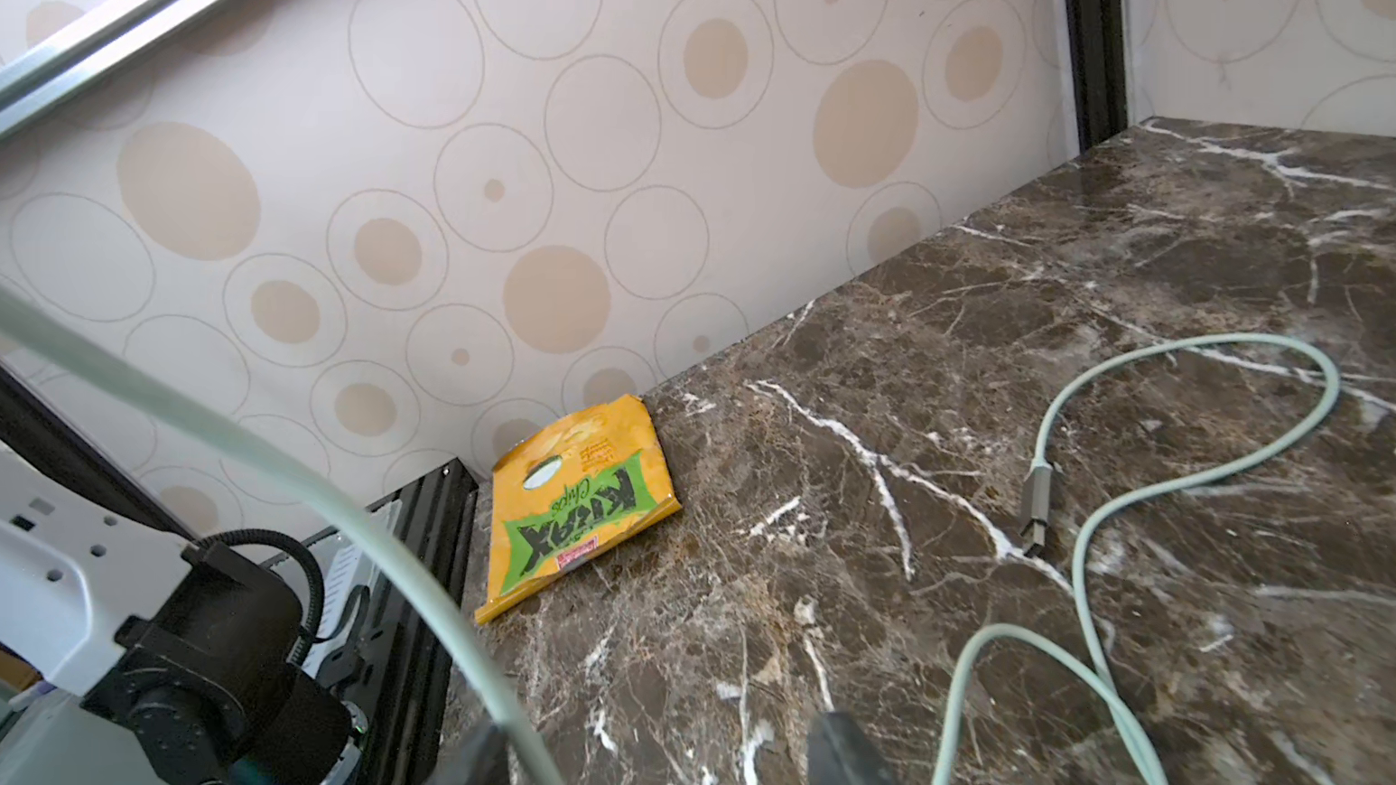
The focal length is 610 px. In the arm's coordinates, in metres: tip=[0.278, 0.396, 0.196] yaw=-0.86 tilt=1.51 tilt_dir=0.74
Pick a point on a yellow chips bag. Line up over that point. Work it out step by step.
Yellow chips bag: at (581, 484)
Where the gripper would land: below the picture
Offset right in the picture ~ -0.138 m
Offset up in the picture ~ 0.332 m
Picture right, in the arm's axes = (cos(yaw), sin(yaw)) = (cos(-0.86), sin(-0.86)) = (0.652, -0.758)
Picture up, in the arm's axes = (-sin(yaw), cos(yaw)) = (0.758, 0.652)
Move = offset right * picture right + offset up * picture up = -0.138 * (0.652, -0.758) + 0.332 * (0.758, 0.652) = (0.162, 0.321) m
Goal = tip + move = (0.278, 0.396) + (0.162, 0.321) = (0.440, 0.717) m
Distance to move = sqrt(0.162**2 + 0.321**2) = 0.360 m
Lined up before moving (within 0.02 m)? 0.360 >= 0.02, so no
